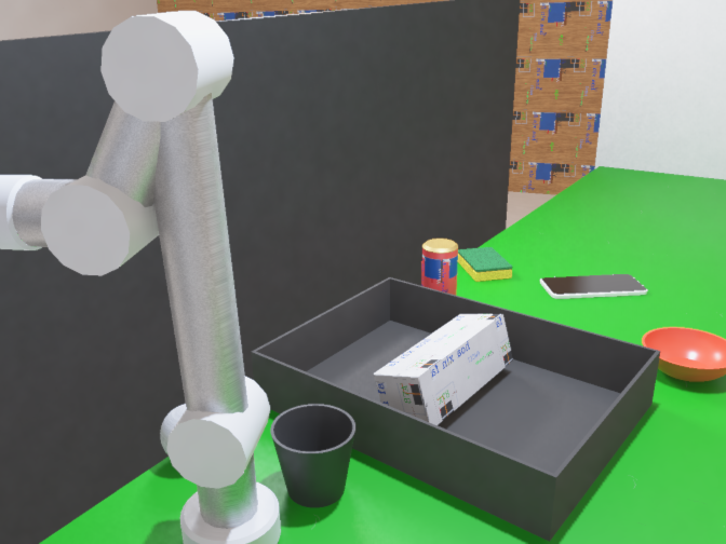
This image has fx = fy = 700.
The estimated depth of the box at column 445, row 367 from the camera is 84.5 centimetres.
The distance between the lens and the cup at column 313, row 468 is 69.7 centimetres.
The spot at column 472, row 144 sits 194.5 centimetres from the camera.
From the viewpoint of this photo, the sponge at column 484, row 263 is 128.5 centimetres away.
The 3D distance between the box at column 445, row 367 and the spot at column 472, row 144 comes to 121.0 centimetres.
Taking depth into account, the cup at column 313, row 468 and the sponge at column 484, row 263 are 67.9 centimetres apart.
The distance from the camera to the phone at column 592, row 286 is 122.4 centimetres.
